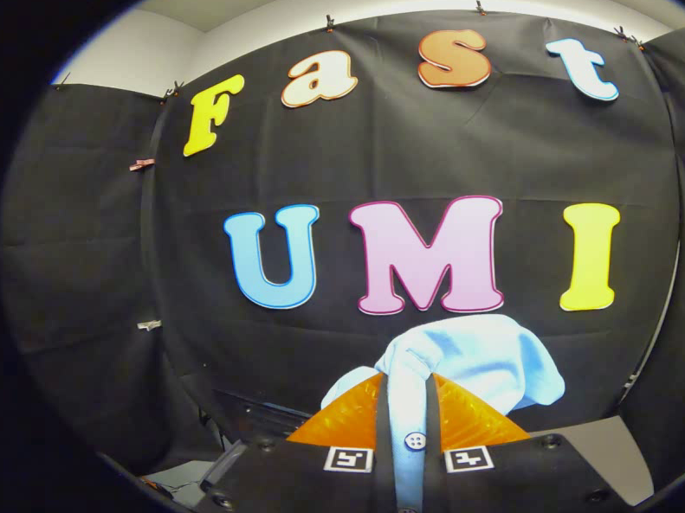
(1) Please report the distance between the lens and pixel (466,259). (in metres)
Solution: Approximately 0.589m.
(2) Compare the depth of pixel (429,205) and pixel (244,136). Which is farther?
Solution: Pixel (244,136).
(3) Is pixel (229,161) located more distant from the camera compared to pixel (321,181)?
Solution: Yes.
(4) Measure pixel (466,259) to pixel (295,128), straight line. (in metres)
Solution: Approximately 0.610m.
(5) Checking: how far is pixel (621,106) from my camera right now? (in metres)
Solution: Approximately 0.351m.
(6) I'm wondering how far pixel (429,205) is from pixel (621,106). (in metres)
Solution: Approximately 0.645m.
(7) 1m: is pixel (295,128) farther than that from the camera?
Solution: No.
